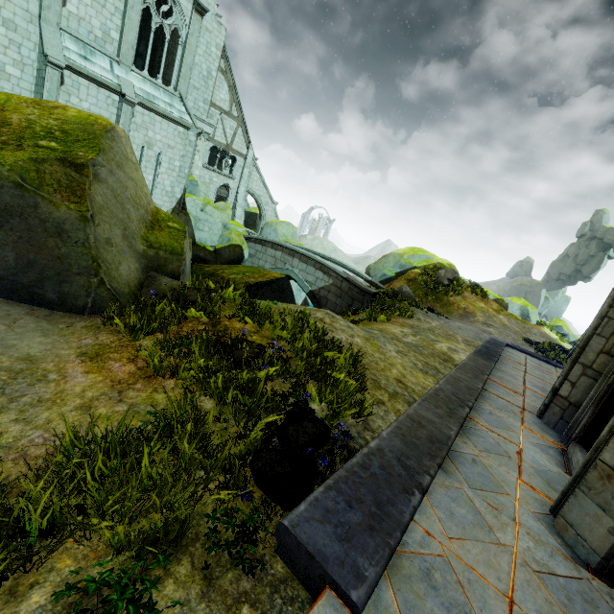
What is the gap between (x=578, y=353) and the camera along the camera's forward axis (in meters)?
6.11

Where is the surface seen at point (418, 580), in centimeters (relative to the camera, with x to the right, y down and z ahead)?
(83, 204, 229)

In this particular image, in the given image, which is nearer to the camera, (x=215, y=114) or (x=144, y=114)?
(x=144, y=114)

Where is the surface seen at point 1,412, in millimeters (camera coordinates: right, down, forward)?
(-2891, 994, 2904)

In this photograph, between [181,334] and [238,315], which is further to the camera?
[238,315]

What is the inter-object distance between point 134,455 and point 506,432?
18.7ft

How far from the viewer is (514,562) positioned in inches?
108

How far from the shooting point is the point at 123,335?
4.74m

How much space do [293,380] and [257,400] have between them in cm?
103

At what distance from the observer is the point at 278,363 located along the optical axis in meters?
4.49

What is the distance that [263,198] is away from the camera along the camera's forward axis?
31281 millimetres

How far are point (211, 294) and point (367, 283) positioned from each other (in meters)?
15.3

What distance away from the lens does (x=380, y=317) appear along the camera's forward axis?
40.3 ft

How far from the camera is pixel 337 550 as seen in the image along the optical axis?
2.21 metres

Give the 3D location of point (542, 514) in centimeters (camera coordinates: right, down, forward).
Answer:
(276, 244, 360)

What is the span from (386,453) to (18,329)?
5.06 metres

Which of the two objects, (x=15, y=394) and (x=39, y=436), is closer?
(x=39, y=436)

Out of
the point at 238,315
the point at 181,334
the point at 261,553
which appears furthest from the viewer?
the point at 238,315

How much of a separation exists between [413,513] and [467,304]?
18.9 m

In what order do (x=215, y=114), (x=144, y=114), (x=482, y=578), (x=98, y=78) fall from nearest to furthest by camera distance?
1. (x=482, y=578)
2. (x=98, y=78)
3. (x=144, y=114)
4. (x=215, y=114)

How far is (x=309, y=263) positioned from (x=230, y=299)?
13174mm

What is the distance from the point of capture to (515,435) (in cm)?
536

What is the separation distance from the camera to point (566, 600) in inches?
101
